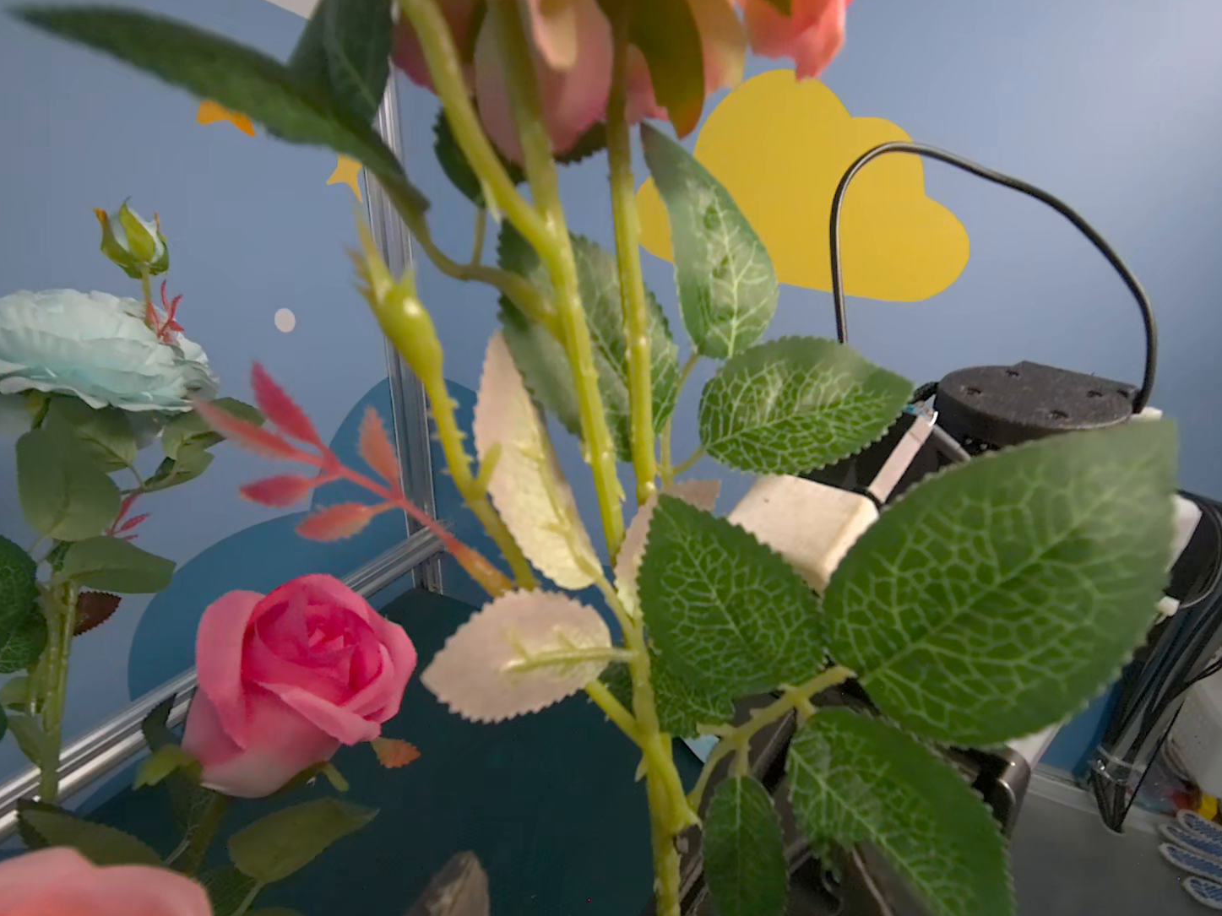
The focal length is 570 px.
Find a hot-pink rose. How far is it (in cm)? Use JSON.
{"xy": [304, 665], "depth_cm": 15.2}
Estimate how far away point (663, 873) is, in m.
0.122
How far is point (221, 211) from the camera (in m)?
0.537
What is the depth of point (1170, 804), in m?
0.693
